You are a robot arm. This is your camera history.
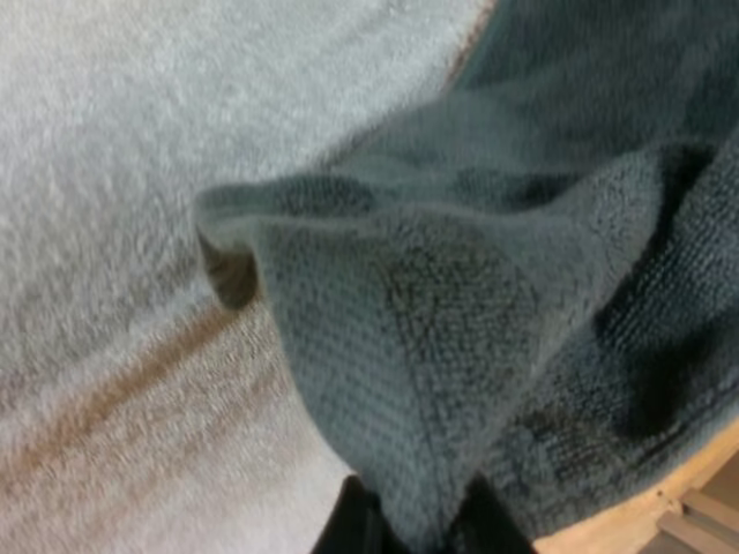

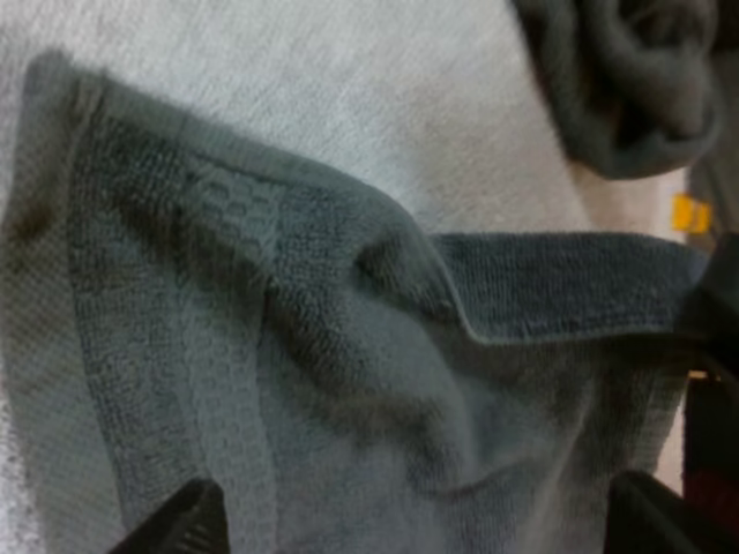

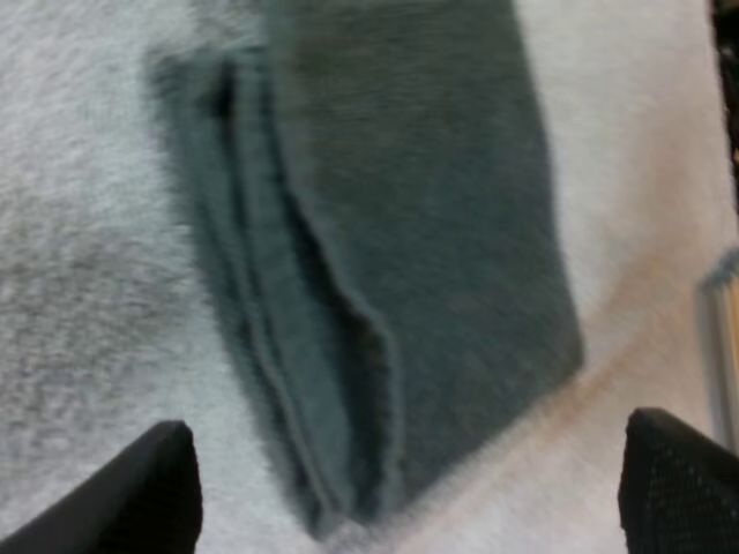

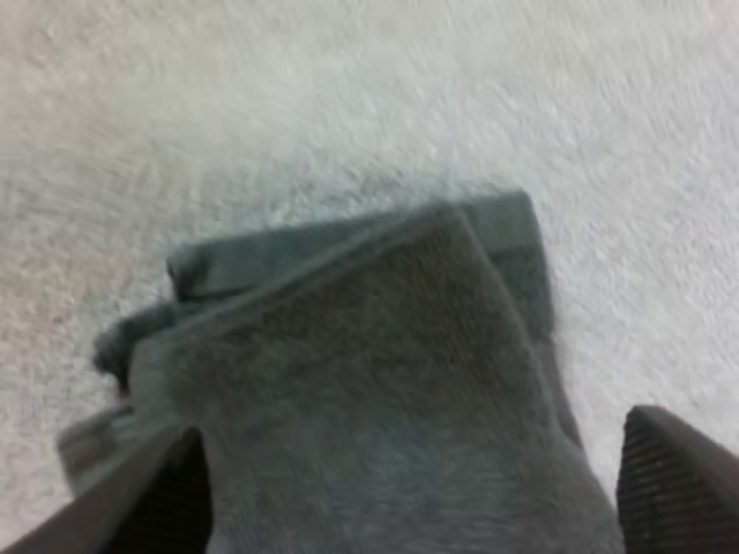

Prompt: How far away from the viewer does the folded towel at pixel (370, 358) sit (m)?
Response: 0.207m

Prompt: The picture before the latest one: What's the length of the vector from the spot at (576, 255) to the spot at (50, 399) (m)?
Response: 0.247m

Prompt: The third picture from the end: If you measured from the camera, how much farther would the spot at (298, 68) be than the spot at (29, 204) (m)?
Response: 0.066m

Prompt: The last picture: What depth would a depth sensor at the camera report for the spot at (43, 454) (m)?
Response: 0.252m

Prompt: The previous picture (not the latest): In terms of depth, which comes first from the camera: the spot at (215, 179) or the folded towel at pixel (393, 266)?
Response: the spot at (215, 179)

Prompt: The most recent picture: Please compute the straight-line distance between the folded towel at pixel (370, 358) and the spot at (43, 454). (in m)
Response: 0.131m

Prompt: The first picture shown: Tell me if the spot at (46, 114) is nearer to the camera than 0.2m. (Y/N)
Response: N

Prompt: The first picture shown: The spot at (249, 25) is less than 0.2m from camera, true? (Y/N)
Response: N

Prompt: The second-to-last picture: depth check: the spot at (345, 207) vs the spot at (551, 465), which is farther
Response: the spot at (551, 465)

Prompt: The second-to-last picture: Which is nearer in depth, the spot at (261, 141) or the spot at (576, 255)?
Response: the spot at (261, 141)

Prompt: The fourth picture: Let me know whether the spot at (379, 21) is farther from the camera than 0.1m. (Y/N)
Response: Y

